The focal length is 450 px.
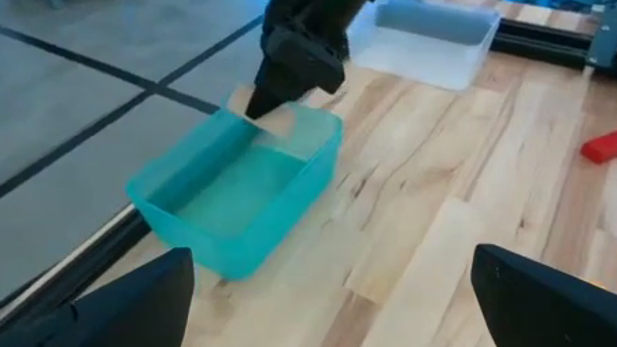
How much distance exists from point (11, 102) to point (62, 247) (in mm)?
1119

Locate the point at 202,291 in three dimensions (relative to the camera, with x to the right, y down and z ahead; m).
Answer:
(-0.091, 0.101, 0.374)

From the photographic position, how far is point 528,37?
668 mm

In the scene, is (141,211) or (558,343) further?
(141,211)

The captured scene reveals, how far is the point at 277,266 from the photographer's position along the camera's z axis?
1.288 feet

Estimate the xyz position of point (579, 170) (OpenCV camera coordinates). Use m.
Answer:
(0.285, -0.003, 0.477)

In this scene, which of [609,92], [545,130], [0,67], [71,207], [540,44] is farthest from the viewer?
[0,67]

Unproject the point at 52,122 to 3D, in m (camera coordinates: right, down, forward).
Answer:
(-1.189, -0.236, 2.017)

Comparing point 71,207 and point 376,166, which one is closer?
point 376,166

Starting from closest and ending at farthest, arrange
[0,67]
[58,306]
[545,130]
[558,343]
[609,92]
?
1. [558,343]
2. [58,306]
3. [545,130]
4. [609,92]
5. [0,67]

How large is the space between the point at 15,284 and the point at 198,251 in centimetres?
133.5

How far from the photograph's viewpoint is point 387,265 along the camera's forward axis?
15.40 inches

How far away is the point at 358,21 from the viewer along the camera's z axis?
0.643m

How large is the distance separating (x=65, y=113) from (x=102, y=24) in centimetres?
99.3

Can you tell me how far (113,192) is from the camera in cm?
166.3

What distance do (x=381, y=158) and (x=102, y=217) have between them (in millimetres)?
1358

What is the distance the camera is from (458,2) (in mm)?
786

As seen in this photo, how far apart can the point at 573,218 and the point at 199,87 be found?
200.1cm

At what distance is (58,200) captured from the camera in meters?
1.640

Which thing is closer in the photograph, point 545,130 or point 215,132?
point 215,132

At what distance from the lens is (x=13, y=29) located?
277.6 cm

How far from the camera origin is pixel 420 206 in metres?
0.443

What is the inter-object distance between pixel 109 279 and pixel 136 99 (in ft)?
6.323
